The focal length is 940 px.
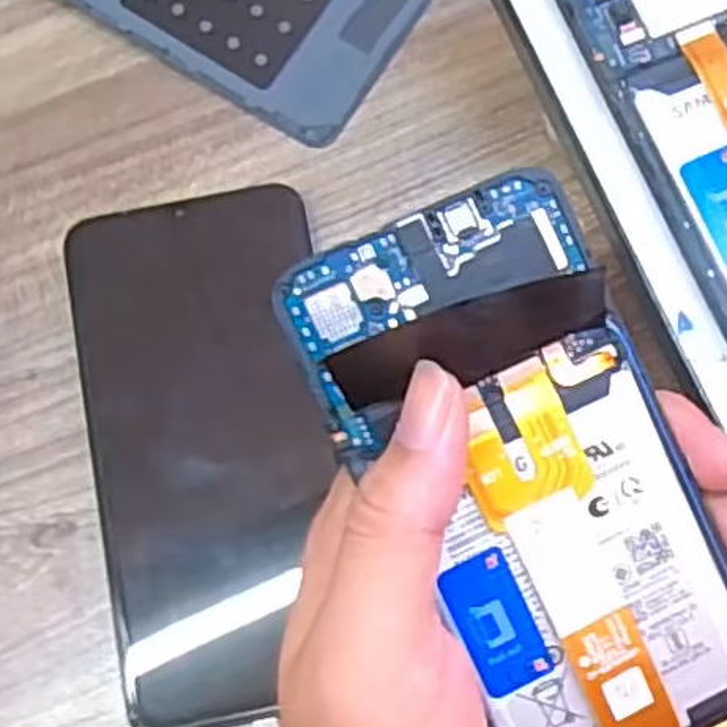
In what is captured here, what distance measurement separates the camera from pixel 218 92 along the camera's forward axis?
0.33 meters

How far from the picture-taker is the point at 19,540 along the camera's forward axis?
0.31m

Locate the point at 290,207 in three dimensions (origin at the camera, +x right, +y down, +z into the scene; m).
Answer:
(-0.022, -0.050, 0.313)

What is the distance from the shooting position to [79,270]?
0.31 meters

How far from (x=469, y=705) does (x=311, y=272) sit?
0.10 metres

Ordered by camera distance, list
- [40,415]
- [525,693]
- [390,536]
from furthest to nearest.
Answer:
[40,415]
[525,693]
[390,536]

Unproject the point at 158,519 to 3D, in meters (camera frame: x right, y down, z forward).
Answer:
(-0.059, 0.047, 0.288)

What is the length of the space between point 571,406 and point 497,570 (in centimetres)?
4.3

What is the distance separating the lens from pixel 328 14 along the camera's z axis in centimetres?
33.1

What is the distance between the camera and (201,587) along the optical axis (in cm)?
28.5

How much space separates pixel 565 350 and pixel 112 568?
0.506ft

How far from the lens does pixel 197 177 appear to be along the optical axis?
0.33 m

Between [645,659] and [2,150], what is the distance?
0.26m

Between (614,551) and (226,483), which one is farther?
(226,483)

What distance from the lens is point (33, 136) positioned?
335 millimetres

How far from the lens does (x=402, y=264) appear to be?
0.22 metres

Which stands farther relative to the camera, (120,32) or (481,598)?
(120,32)

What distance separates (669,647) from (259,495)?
13.1cm

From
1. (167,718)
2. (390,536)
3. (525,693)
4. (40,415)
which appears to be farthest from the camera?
(40,415)

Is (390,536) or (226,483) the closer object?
(390,536)

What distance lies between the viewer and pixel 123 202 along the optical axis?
1.069ft

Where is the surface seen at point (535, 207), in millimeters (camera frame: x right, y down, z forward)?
(42, -37, 223)

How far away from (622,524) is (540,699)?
47 mm
